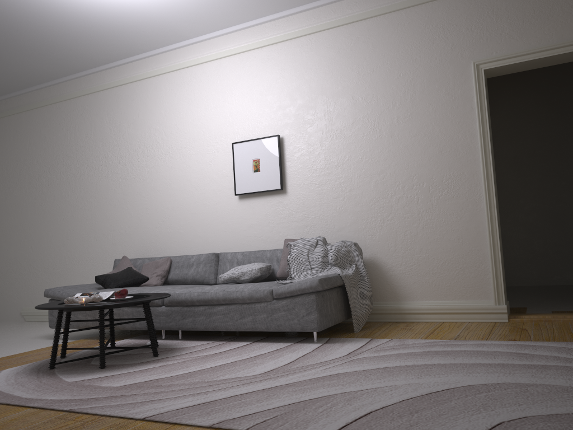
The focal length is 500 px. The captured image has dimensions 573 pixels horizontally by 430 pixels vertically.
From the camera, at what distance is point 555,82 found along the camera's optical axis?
712cm

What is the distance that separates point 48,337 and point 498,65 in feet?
16.6

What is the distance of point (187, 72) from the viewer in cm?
574

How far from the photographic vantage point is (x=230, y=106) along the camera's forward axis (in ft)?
17.9

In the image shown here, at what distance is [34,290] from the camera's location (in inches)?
265

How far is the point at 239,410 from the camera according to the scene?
7.37 ft

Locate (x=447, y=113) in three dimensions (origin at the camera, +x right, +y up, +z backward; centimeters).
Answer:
(127, 91, -445)

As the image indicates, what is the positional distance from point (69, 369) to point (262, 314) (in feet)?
4.58

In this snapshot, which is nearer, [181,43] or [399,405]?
[399,405]

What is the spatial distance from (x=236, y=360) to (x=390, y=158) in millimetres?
2381

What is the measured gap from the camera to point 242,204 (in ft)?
17.6

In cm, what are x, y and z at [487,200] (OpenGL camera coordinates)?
(156, 13, -425)

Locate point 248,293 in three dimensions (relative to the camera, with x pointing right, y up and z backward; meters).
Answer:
(-0.46, -0.62, -3.93)

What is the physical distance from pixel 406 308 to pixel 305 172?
5.45ft

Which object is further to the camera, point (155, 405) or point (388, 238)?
point (388, 238)

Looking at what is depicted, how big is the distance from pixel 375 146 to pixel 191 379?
2797 millimetres

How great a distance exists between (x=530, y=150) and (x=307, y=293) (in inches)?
197

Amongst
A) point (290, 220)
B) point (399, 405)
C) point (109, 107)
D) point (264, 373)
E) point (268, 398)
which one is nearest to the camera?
point (399, 405)

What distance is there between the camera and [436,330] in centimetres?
402

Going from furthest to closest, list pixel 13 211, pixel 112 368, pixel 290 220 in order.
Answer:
pixel 13 211 > pixel 290 220 > pixel 112 368

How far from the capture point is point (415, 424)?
1924mm

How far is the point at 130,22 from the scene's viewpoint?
17.0ft
